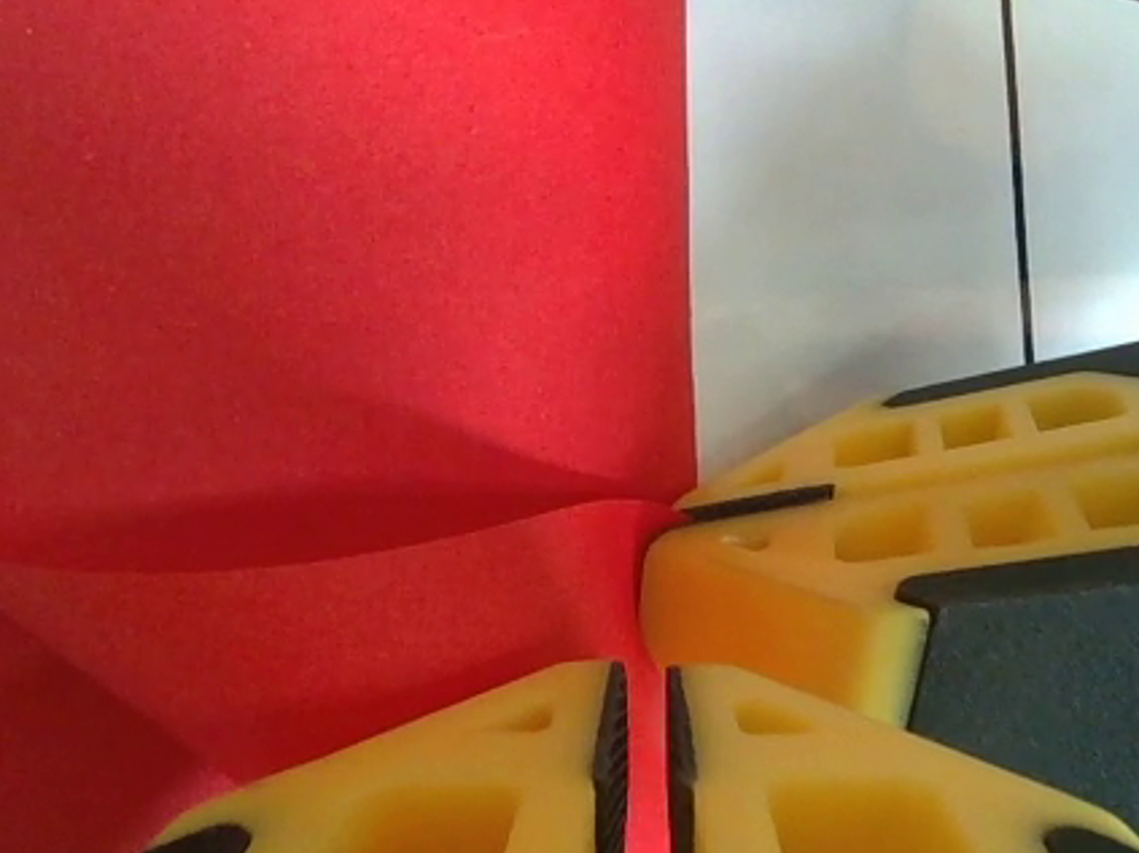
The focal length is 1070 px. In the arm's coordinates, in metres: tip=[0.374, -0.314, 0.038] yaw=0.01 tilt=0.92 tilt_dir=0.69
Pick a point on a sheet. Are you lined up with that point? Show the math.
Sheet: at (235, 130)
Going straight down, the gripper lands at: (479, 662)
Error right in the picture ≈ -0.026 m
Error up in the picture ≈ 0.052 m
Picture right, in the arm's axes = (cos(yaw), sin(yaw)) = (cos(0.01), sin(0.01)) = (1.000, 0.010)
Picture up, in the arm's axes = (-sin(yaw), cos(yaw)) = (-0.010, 1.000)
Move = error right * picture right + error up * picture up = -0.026 * (1.000, 0.010) + 0.052 * (-0.010, 1.000) = (-0.027, 0.052) m
Goal = tip + move = (0.374, -0.314) + (-0.027, 0.052) = (0.347, -0.262) m
Length of the move = sqrt((-0.027)^2 + 0.052^2) = 0.059 m
Lined up (within 0.02 m)? 0.059 >= 0.02, so no
